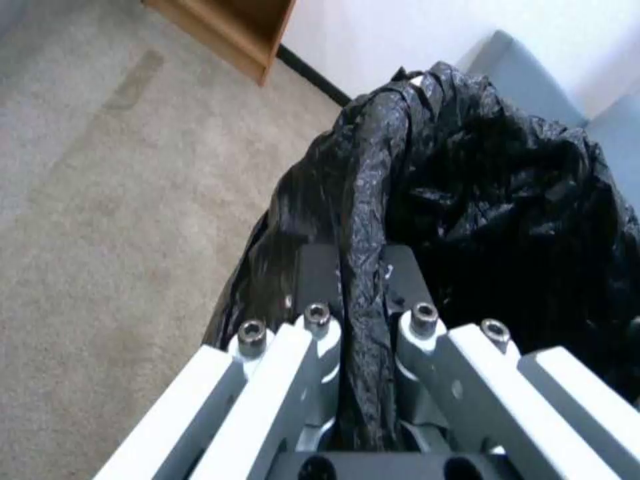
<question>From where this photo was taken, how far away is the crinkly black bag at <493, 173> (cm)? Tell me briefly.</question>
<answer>Somewhere near 19.1 centimetres.</answer>
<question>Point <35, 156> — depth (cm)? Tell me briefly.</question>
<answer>The depth is 48.9 centimetres.</answer>
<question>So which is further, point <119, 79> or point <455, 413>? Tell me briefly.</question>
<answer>That's point <119, 79>.</answer>
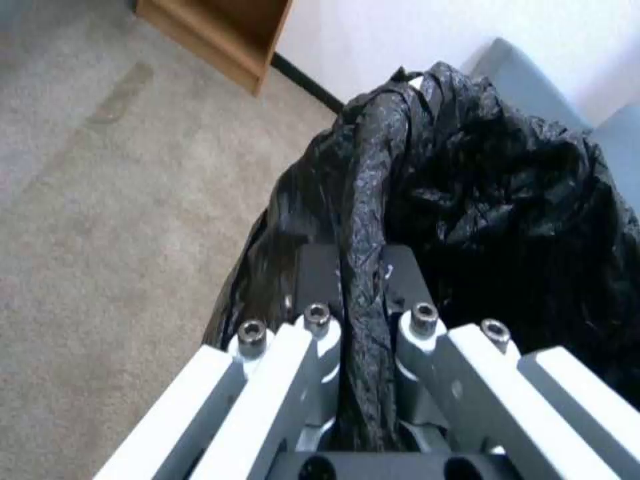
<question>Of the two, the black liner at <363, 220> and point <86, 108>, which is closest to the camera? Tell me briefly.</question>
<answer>The black liner at <363, 220>, it seems.</answer>
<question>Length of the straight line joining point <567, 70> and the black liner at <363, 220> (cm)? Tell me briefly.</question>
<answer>Just about 185.9 centimetres.</answer>
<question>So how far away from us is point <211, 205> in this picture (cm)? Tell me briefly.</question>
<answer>Roughly 69.1 centimetres from the viewpoint.</answer>
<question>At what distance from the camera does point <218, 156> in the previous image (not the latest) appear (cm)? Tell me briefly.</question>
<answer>It's 75.7 centimetres away.</answer>
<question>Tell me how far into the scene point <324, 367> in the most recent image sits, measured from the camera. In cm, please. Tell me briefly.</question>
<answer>Roughly 7.9 centimetres from the viewpoint.</answer>
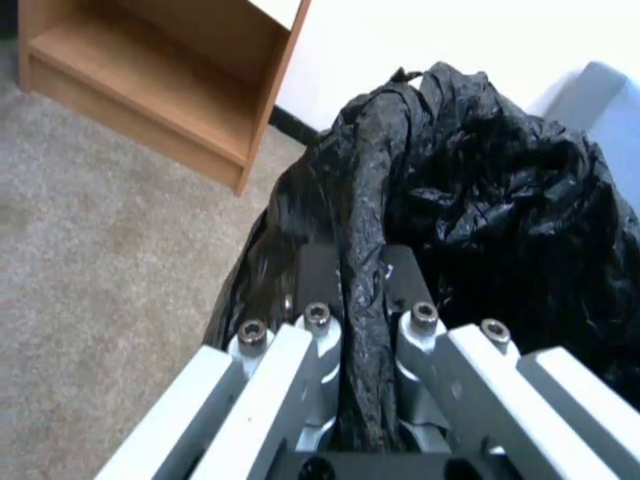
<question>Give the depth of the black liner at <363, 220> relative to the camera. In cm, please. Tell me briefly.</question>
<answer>10.1 centimetres from the camera.</answer>
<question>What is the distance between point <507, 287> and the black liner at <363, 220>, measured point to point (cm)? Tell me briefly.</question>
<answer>Close to 17.0 centimetres.</answer>
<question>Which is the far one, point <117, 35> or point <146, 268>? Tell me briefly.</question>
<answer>My answer is point <117, 35>.</answer>
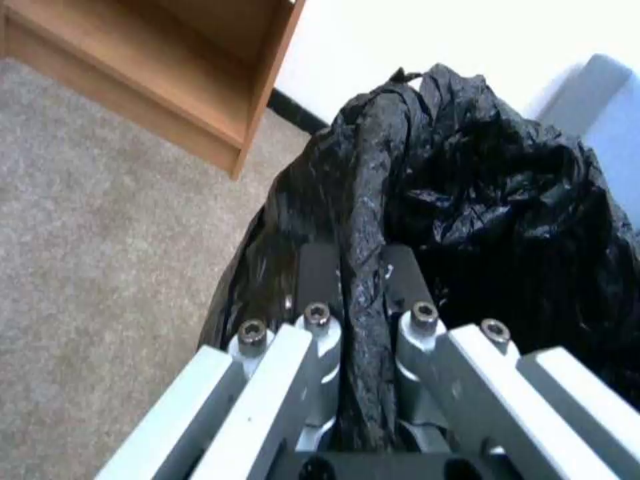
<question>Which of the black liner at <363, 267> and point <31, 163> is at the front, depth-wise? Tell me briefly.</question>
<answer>The black liner at <363, 267> is in front.</answer>
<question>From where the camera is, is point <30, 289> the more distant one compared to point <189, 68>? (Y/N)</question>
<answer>N</answer>
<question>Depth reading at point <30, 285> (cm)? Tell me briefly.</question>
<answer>34.6 centimetres.</answer>
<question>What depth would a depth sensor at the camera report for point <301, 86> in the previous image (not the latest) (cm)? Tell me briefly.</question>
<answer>About 91.5 centimetres.</answer>
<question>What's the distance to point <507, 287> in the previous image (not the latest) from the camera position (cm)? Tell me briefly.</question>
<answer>That's 22.2 centimetres.</answer>
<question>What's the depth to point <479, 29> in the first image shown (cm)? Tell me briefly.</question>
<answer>About 140.0 centimetres.</answer>
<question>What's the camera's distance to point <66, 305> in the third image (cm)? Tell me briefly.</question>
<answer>Somewhere near 38.8 centimetres.</answer>
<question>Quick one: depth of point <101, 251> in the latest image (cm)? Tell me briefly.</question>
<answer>41.1 centimetres from the camera.</answer>
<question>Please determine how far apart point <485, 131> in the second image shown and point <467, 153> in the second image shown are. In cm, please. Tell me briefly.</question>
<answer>Estimated: 1.3 centimetres.</answer>
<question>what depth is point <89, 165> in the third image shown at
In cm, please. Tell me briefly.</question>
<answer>About 52.3 centimetres from the camera.</answer>
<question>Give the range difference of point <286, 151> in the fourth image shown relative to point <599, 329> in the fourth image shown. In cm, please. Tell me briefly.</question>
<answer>Around 63.9 centimetres deeper.</answer>
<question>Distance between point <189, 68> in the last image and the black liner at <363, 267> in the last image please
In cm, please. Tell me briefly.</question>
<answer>Around 67.6 centimetres.</answer>
